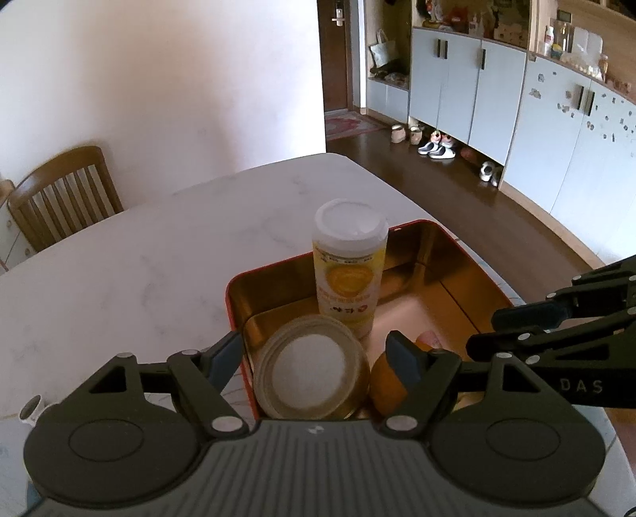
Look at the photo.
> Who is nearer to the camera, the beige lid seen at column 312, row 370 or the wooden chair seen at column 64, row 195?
That would be the beige lid.
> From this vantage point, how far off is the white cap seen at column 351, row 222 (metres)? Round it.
Looks like 0.17 metres.
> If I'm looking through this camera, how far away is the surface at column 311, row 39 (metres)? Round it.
About 0.88 metres from the camera.
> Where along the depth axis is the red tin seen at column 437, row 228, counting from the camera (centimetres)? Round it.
I'd estimate 24 centimetres.
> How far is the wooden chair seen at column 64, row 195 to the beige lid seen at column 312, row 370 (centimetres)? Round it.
About 114 centimetres, straight-line.
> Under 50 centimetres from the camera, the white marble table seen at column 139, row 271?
yes
